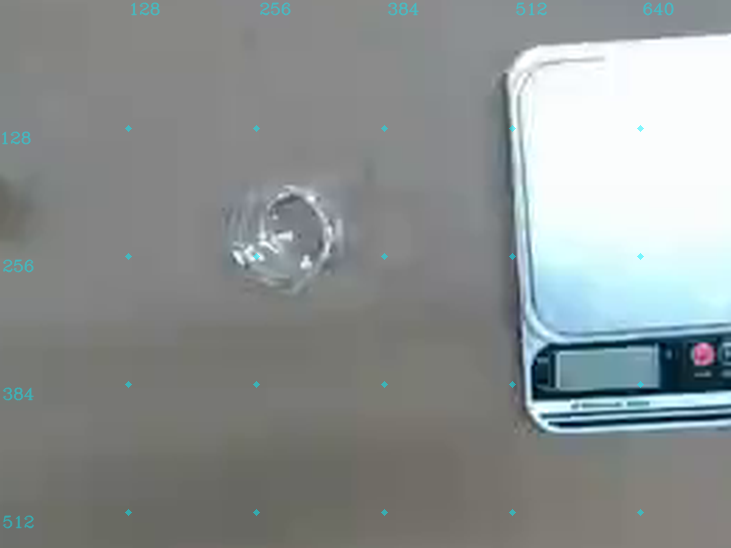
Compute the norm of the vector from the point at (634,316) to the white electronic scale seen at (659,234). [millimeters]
45 mm
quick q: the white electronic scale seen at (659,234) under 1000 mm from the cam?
yes
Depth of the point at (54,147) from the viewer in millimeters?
616 mm
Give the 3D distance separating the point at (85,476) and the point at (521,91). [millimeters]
325 mm
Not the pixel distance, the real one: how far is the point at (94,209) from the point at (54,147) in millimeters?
39 mm
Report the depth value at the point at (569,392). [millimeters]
573 mm
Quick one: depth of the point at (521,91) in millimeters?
550 mm
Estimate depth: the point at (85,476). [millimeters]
634 mm
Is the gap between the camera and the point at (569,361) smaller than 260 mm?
no
